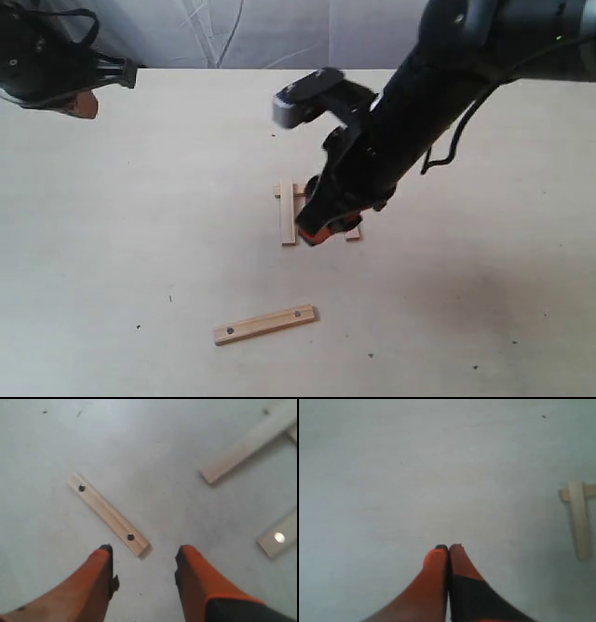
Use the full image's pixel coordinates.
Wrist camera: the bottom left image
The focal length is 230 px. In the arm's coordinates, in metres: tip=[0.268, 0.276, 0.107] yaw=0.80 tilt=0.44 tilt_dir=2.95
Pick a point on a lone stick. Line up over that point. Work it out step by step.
Lone stick: pixel (107, 513)
Spot straight below the gripper: (173, 533)
Gap right in the image: about -0.069 m
Gap up in the image: about 0.018 m
Image right, in the arm's axes = (cos(yaw), sin(yaw)) = (cos(0.80), sin(0.80)) = (0.697, 0.717)
Image up, in the arm's axes = (-sin(yaw), cos(yaw)) = (-0.717, 0.697)
Move = gap right * image right + gap up * image up = -0.069 * (0.697, 0.717) + 0.018 * (-0.717, 0.697) = (-0.061, -0.037) m
Target = tip + move = (0.268, 0.276) + (-0.061, -0.037) = (0.207, 0.239) m
Length of the move = sqrt((-0.061)^2 + (-0.037)^2) = 0.071 m
Lined up to begin with (within 0.02 m)? 0.071 >= 0.02, so no
